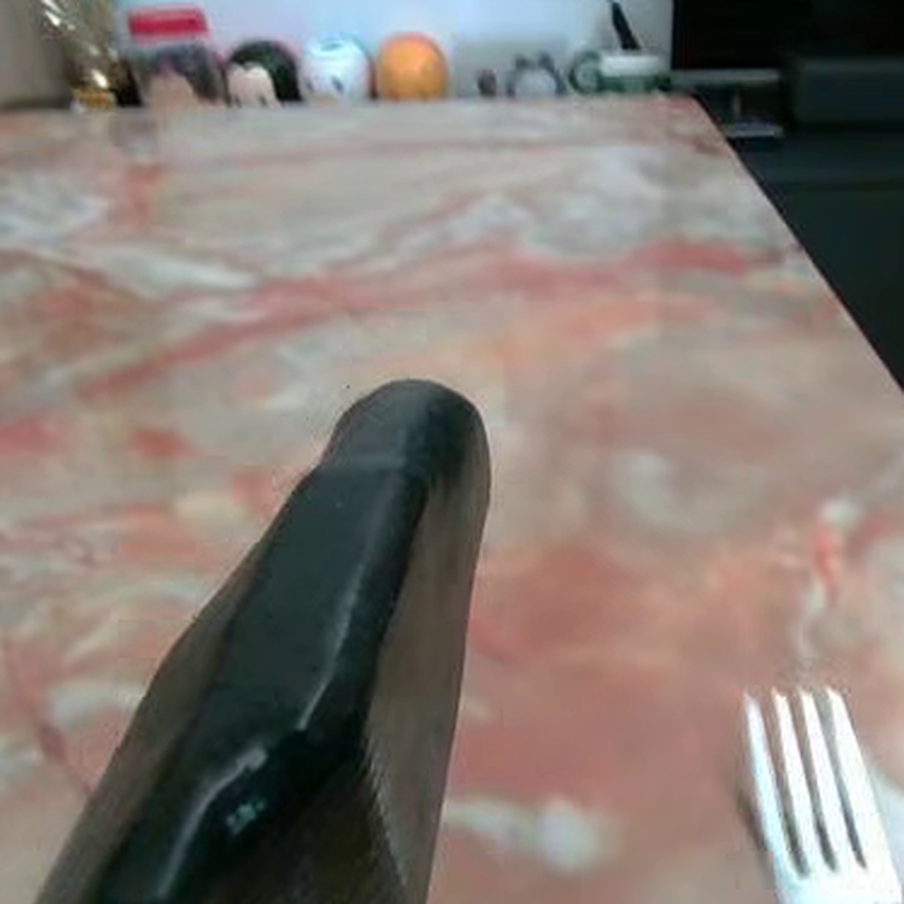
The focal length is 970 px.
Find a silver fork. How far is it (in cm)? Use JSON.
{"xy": [825, 852], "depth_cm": 19.7}
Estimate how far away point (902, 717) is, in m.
0.231
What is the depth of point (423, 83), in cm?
136.8
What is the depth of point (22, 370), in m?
0.393
